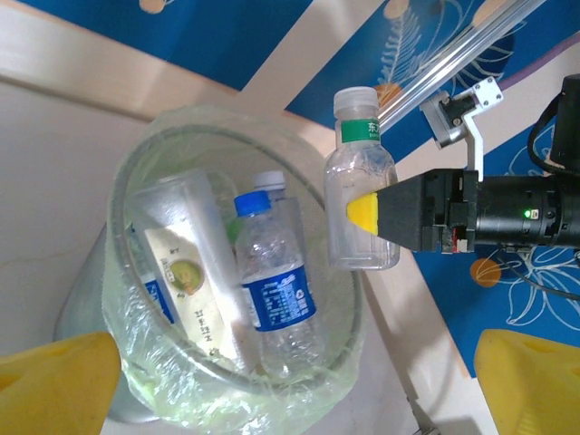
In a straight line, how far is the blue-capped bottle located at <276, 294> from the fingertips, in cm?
It measures 19.1cm.

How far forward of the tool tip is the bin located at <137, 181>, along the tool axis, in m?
Estimated 0.188m.

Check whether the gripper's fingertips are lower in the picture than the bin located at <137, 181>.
Yes.

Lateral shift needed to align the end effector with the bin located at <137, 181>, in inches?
Best guess: 4.8in left.

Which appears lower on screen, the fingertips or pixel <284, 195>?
The fingertips are lower in the 2D image.

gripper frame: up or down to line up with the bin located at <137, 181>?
To aim directly at the bin located at <137, 181>, the end effector must shift, in its own frame, down.

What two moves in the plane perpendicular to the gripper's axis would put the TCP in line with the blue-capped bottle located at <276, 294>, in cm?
It's 1.4cm left and 10.5cm down in the gripper's frame.

